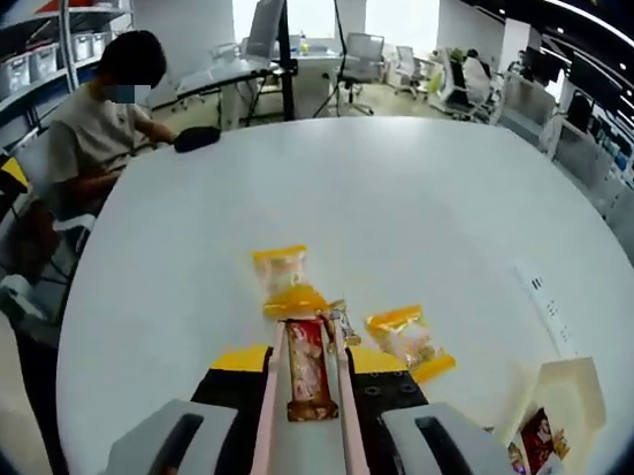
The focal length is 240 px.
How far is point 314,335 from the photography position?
6.99 inches

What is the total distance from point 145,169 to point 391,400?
0.506 meters

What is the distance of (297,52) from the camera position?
1658 millimetres

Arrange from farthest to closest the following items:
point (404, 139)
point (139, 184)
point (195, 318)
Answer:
point (404, 139)
point (139, 184)
point (195, 318)

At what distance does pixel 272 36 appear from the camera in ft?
1.459

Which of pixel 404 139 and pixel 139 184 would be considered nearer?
pixel 139 184

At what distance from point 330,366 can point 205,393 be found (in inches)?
5.13

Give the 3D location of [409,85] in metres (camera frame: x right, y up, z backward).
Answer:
(1.597, 2.592, -3.362)

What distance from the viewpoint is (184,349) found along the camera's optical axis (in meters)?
0.173

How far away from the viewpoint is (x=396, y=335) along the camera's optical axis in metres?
0.171

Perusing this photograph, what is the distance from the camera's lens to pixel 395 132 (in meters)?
0.459

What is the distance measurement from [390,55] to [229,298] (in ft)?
15.998

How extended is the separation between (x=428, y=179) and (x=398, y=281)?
7.90 inches

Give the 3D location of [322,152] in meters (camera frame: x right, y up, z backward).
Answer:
(0.010, 0.142, -0.388)

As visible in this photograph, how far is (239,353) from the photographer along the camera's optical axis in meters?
0.089

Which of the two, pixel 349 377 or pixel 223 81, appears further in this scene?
pixel 223 81

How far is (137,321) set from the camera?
0.601 ft
